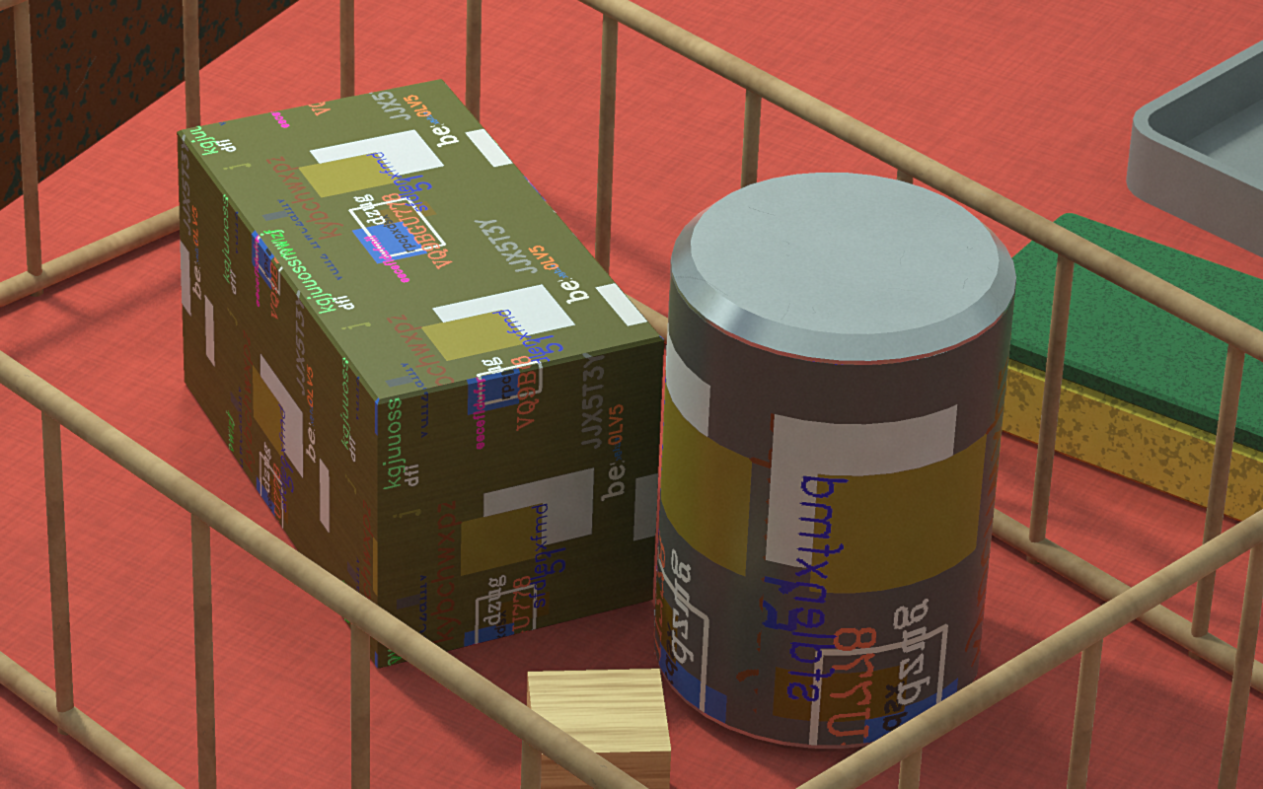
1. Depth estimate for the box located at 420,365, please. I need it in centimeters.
94.2 cm
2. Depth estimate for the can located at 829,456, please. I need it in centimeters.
90.2 cm
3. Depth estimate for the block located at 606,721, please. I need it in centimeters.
91.1 cm
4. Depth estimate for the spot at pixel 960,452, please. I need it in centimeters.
91.4 cm
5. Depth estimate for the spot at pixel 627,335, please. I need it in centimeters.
95.5 cm
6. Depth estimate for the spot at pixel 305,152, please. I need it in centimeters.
101.7 cm
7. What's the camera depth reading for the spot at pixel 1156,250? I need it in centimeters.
107.9 cm
